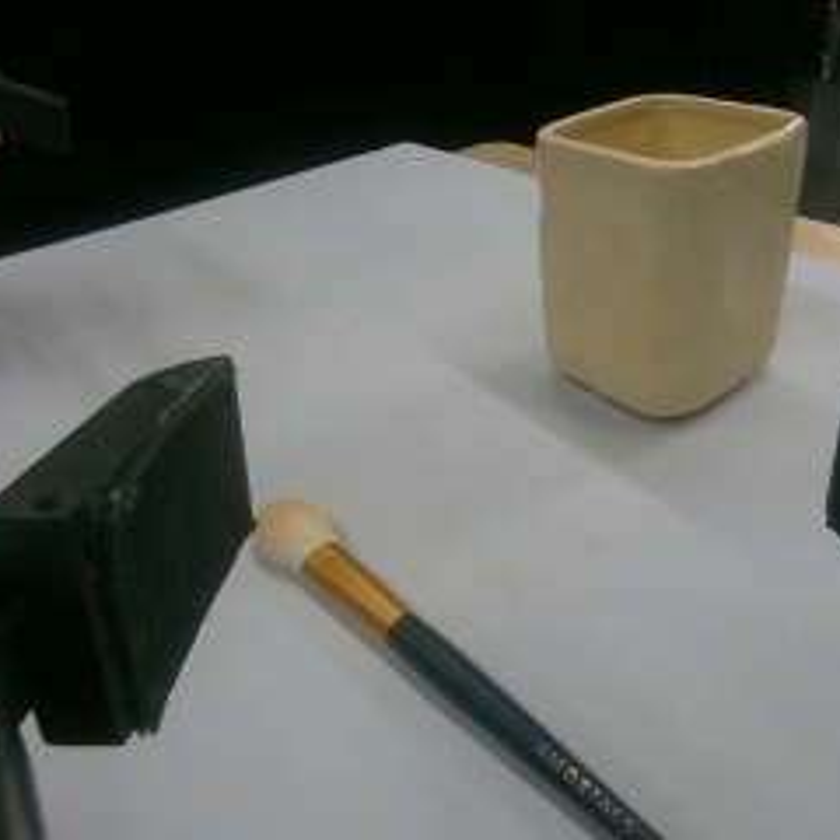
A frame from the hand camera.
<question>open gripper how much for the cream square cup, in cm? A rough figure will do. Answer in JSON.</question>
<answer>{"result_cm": 10}</answer>
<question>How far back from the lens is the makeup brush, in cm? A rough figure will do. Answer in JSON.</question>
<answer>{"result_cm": 22}</answer>
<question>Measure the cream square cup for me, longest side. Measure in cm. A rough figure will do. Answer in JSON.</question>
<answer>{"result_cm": 14}</answer>
